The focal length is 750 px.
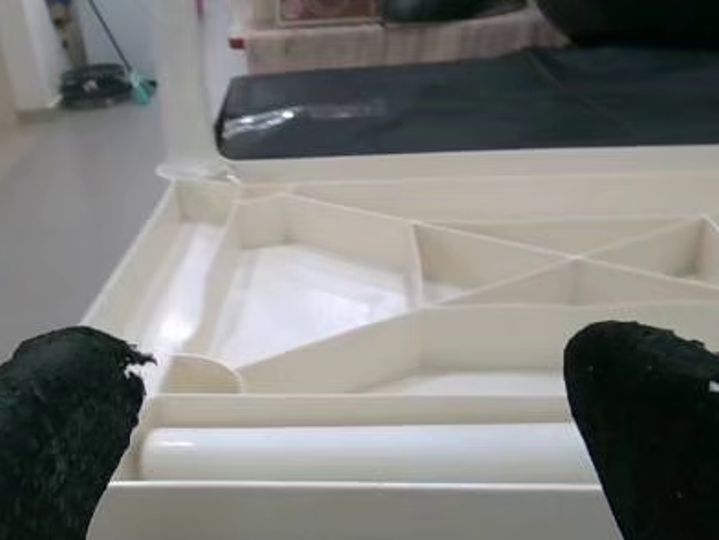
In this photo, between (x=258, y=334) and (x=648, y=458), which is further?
(x=258, y=334)

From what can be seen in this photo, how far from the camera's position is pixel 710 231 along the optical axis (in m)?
0.393

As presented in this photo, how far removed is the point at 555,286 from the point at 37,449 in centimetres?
29.0

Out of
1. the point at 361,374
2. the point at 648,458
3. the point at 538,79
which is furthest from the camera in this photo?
the point at 538,79

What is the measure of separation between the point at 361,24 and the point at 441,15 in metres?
0.119

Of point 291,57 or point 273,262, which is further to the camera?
point 291,57

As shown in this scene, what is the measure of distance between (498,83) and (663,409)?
30.92 inches

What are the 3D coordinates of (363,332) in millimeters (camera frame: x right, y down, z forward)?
(1, 25, 302)

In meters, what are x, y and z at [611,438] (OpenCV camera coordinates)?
(0.030, 0.020, 0.092)

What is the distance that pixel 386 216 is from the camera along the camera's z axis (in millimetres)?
413

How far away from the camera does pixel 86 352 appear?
9.0cm

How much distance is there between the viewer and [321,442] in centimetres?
25.6

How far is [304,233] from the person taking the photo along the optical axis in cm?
43.9

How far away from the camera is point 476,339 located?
31.6 centimetres

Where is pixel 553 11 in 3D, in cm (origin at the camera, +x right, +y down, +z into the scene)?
(24.3, -32.5, 97.2)

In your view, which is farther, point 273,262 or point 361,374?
point 273,262

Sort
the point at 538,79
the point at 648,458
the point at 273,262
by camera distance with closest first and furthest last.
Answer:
1. the point at 648,458
2. the point at 273,262
3. the point at 538,79

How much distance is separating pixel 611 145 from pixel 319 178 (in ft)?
0.821

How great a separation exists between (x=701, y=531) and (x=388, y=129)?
0.633m

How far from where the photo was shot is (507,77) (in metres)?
0.847

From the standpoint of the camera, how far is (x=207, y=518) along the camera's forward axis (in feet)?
0.778

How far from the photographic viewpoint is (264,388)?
11.45 inches
